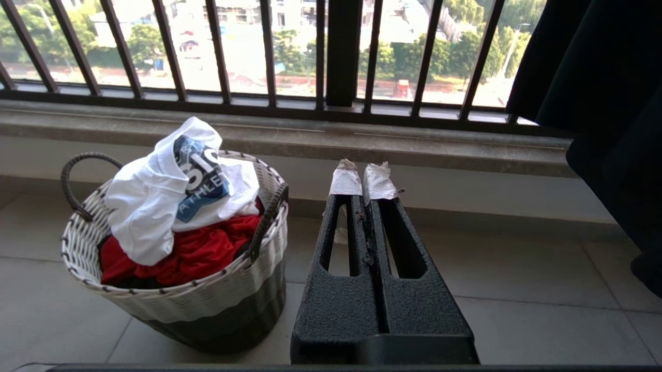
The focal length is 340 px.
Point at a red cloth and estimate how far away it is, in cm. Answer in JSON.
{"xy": [205, 247], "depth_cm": 51.0}
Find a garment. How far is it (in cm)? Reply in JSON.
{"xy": [180, 189], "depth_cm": 50.6}
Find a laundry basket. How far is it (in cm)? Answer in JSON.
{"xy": [214, 313], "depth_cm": 56.4}
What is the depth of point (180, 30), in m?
0.839
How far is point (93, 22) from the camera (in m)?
0.852
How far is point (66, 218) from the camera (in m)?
1.013
